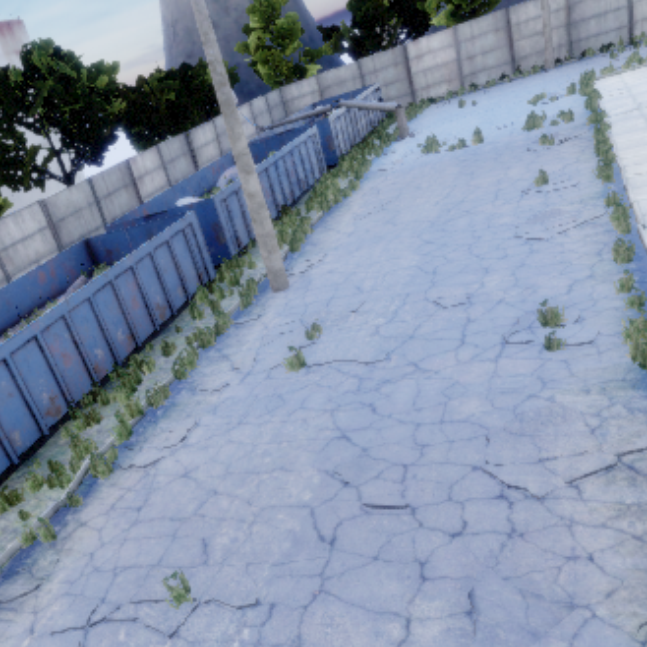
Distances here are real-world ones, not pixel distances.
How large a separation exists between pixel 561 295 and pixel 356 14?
38.6 metres

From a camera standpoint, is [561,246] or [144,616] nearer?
[144,616]

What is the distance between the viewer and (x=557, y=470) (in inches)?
318

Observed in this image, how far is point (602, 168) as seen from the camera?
18.5 m

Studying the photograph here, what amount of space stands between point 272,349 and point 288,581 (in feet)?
23.2

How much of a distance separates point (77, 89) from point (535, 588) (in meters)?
28.2

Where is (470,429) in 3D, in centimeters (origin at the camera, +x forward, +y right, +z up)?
(927, 200, -155)

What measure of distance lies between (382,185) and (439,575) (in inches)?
803

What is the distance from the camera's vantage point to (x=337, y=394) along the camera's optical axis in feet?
36.6

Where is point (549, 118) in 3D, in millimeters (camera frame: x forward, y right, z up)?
(27795, 8405, 7687)

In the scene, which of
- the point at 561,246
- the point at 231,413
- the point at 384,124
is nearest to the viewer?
the point at 231,413

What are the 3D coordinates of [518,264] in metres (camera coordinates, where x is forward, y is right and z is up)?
(14.59, 3.95, 1.13)

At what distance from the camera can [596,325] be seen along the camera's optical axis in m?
11.2

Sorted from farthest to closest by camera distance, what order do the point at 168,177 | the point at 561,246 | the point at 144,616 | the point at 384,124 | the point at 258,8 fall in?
the point at 258,8 > the point at 384,124 > the point at 168,177 > the point at 561,246 > the point at 144,616

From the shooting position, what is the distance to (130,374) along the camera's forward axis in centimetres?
1367

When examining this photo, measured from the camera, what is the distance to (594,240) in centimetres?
1471

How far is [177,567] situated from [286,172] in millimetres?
20646

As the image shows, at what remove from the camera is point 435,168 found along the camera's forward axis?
25781 mm

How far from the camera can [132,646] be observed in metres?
6.64

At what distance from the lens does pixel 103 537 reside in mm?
8694

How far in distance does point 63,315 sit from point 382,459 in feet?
25.8

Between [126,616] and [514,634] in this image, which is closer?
[514,634]

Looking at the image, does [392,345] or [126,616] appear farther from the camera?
[392,345]
